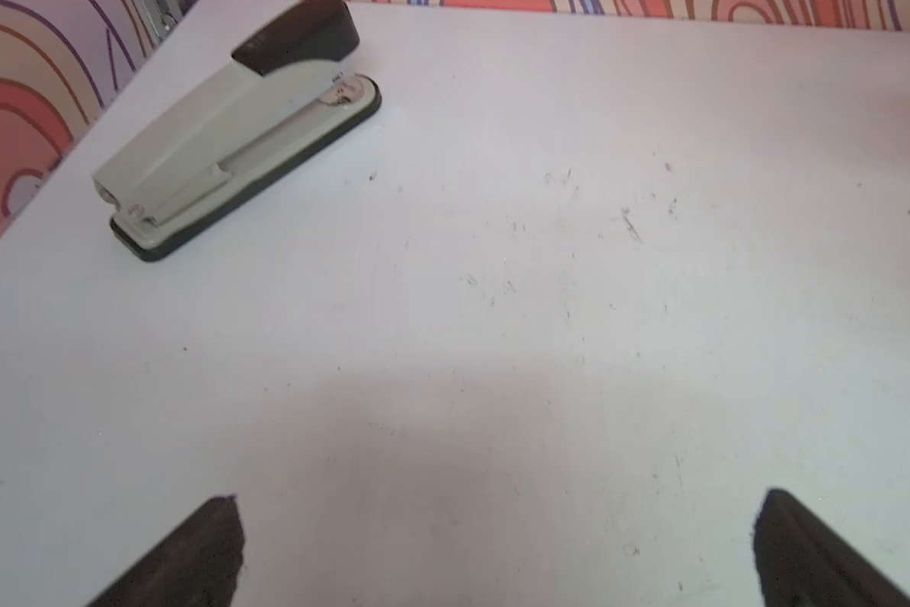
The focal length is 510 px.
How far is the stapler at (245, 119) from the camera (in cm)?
24.4
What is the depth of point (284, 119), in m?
0.276
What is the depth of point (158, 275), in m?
0.235
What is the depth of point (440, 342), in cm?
21.6
